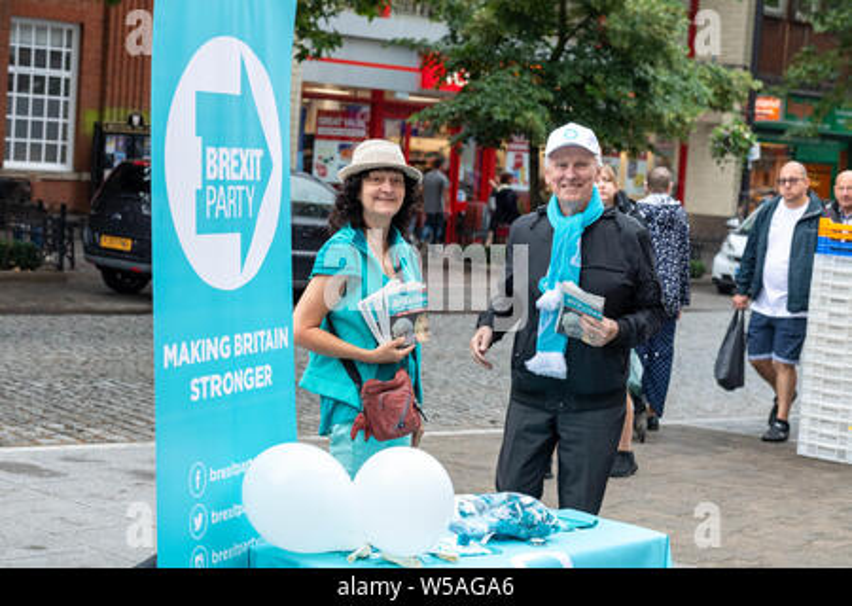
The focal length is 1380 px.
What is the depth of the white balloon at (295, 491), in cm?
352.1
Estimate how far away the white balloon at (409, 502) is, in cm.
348.6
